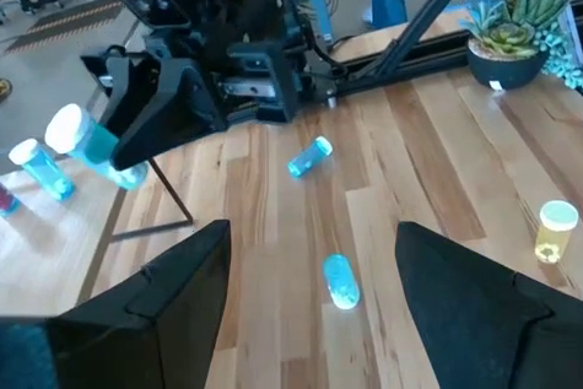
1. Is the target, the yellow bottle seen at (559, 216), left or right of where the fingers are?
right
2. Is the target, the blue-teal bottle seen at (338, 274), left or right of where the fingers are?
right
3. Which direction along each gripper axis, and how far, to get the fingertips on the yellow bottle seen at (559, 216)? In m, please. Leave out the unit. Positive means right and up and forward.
[0.215, -0.091, 0.197]
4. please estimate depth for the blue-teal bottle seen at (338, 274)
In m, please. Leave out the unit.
0.352
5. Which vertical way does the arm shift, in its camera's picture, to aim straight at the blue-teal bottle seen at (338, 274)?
down
